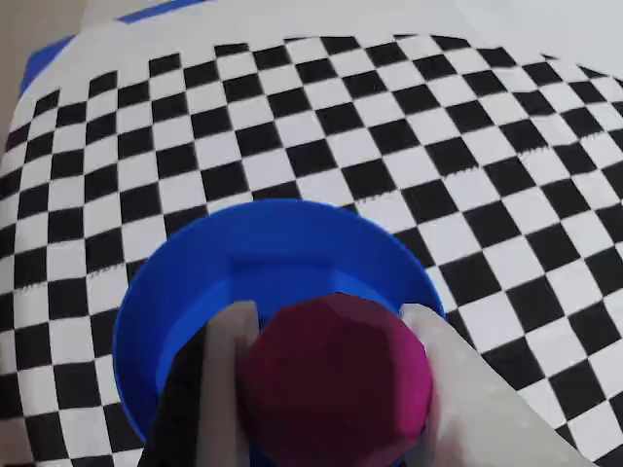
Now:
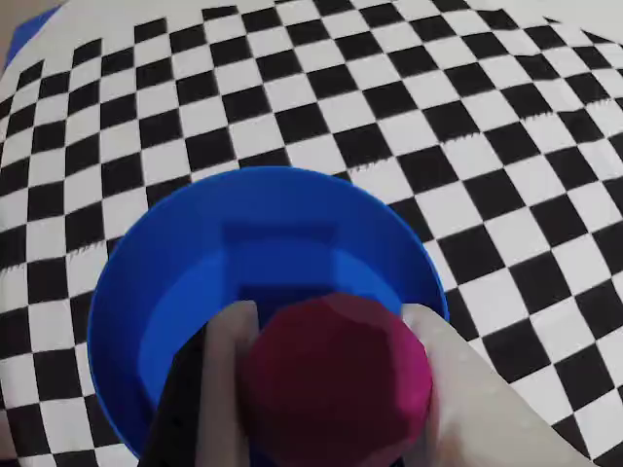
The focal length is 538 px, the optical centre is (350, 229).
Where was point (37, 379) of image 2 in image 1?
[57, 389]
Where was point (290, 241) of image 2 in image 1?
[301, 267]
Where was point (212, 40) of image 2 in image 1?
[225, 76]
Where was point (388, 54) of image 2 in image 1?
[393, 93]
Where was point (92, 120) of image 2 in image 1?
[110, 150]
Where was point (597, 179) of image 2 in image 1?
[589, 208]
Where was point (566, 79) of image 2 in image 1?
[561, 114]
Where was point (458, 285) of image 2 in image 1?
[457, 307]
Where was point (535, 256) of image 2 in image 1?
[531, 280]
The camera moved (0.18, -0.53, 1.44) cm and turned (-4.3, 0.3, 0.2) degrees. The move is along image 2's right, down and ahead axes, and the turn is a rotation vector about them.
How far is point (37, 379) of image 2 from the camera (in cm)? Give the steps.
In image 1: (57, 389)
Lens distortion: too large to triangulate
Depth: about 16.4 cm
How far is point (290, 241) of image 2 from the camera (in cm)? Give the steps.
In image 1: (301, 267)
Lens distortion: small
Without the rotation = (301, 267) rotated by (4.3, -0.3, -0.2) degrees = (298, 227)
Disparity in y = 227 - 241 = -14 px
Pixels from centre = 227 - 229 = -2 px
Depth = (focal length * move down - pixels from centre * move ahead) / disparity = (538 * (-0.53) - (-2) * 1.44) / (-14) = (-285.14 - (-2.88)) / (-14) = -282.26 / (-14) = 20.2 cm
